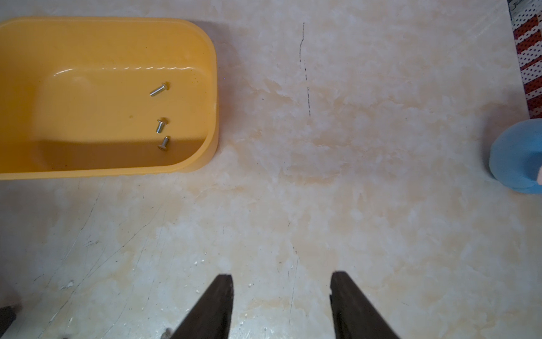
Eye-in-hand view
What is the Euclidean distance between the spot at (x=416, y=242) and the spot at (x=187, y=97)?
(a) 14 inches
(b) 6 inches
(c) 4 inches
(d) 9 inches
a
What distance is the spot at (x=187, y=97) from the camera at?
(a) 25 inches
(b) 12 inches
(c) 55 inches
b
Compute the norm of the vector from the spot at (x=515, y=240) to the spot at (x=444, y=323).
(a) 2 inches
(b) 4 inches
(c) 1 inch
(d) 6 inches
d
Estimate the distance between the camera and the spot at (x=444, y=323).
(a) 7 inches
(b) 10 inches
b
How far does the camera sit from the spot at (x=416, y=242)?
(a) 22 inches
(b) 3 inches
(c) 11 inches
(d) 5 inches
c
